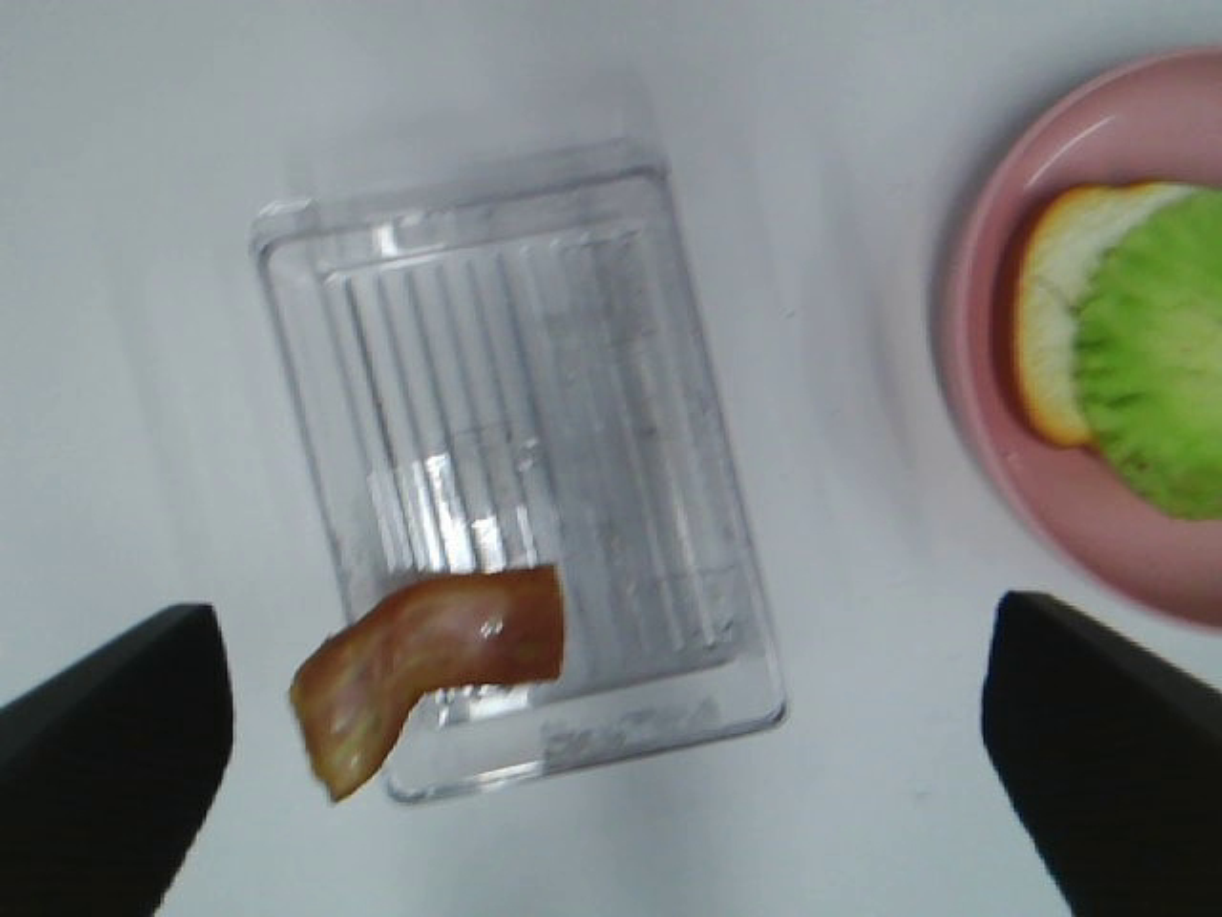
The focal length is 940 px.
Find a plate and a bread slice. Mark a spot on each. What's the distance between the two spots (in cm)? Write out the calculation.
Plate: pixel (1142, 123), depth ≈ 34.6 cm
Bread slice: pixel (1089, 218), depth ≈ 33.4 cm
Gap across the image ≈ 4.5 cm
Depth gap = 34.6 - 33.4 = 1.2 cm
Total distance = √(gap across the image² + depth gap²) = √(4.5² + 1.2²) = 4.7 cm
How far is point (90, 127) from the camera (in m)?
0.34
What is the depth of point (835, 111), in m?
0.35
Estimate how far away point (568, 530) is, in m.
0.35
